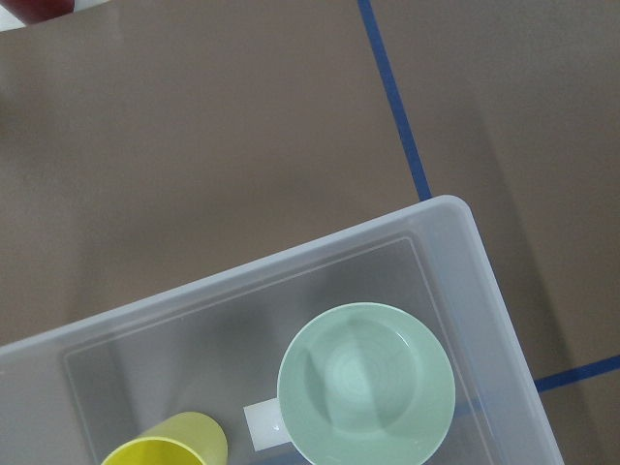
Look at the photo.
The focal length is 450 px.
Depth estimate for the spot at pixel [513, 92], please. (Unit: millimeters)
365 mm or so.
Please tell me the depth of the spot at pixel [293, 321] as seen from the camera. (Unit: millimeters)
355 mm from the camera.
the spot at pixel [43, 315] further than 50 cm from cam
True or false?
False.
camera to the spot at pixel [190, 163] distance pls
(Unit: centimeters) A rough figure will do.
It's roughly 37 cm from the lens.
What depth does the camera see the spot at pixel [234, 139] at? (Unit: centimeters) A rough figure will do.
It's 37 cm away.
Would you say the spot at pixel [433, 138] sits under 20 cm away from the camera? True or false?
False.
